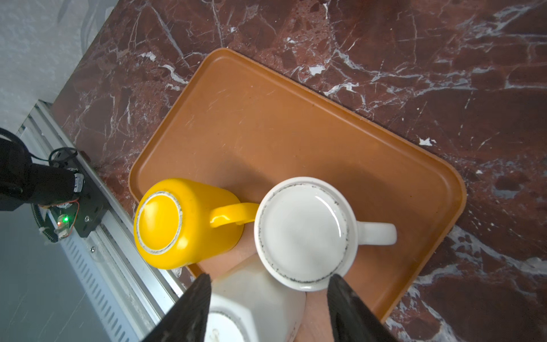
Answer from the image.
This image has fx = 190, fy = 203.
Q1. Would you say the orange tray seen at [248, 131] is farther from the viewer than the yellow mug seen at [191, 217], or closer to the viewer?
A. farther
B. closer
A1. A. farther

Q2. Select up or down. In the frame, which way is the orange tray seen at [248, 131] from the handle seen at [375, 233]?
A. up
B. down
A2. A. up

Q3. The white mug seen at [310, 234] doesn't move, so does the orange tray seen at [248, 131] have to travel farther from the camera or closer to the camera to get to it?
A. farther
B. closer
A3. B. closer

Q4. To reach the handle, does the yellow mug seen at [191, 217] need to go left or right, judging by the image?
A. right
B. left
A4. A. right

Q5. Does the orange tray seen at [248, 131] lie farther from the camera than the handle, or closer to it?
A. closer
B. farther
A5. B. farther

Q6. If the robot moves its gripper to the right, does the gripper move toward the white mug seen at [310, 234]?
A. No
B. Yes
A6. B. Yes

